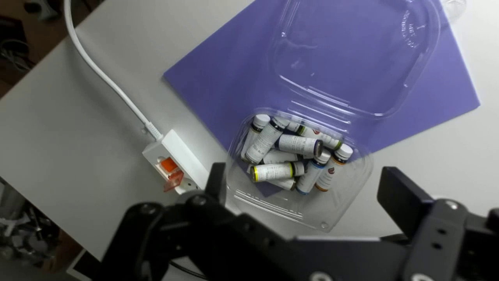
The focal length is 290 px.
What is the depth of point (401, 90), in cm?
36.8
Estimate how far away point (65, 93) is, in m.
0.46
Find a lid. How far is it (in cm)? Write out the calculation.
Location: (354, 45)
Endpoints: (269, 59), (427, 59)
Size in pixels = 427 - 269 = 158 px
Real size ≈ 19.2 cm
Distance = focal length * real size / size in pixels = 290 * 19.2 / 158 = 35.2 cm
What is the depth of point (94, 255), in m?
0.69
